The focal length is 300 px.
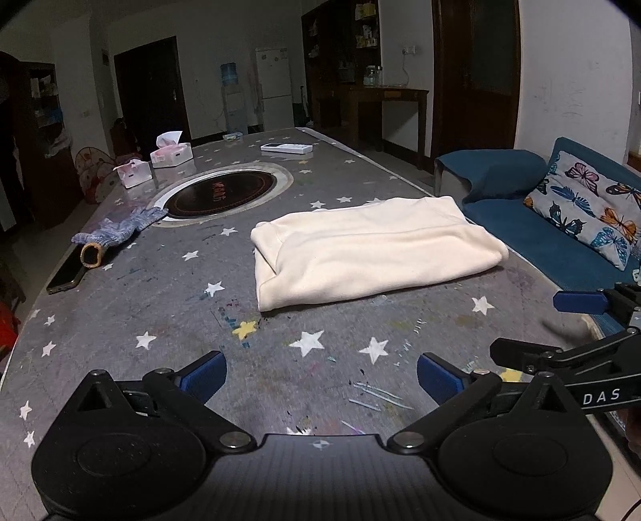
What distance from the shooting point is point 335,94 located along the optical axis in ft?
6.815

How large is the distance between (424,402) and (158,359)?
0.740 feet

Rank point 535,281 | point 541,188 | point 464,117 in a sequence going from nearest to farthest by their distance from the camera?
point 535,281 → point 541,188 → point 464,117

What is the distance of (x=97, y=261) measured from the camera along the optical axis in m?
0.370

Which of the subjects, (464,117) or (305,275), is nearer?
(305,275)

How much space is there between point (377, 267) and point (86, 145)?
439.0 centimetres

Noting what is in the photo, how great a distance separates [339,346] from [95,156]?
169.00 inches

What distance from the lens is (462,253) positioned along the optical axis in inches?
11.90

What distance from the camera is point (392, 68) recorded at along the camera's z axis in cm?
232.2

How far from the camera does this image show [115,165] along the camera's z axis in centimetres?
286.9

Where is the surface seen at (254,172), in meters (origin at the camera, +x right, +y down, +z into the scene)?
(-0.150, -0.244, 0.622)

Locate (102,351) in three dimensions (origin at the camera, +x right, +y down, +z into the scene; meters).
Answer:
(-0.226, 0.071, 0.239)

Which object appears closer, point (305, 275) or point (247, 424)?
point (247, 424)

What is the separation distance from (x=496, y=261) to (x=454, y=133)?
2410 mm

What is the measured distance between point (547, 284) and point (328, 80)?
4719mm

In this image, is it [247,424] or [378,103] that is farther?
[378,103]

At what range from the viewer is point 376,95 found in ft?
6.446

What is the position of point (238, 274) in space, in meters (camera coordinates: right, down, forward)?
(-0.094, -0.009, 0.326)

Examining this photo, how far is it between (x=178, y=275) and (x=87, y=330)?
0.447 feet

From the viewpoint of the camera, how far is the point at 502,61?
134.5 centimetres

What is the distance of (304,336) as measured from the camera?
0.824 feet

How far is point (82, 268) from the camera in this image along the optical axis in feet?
1.164

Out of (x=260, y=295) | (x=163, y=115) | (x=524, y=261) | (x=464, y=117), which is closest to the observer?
(x=260, y=295)
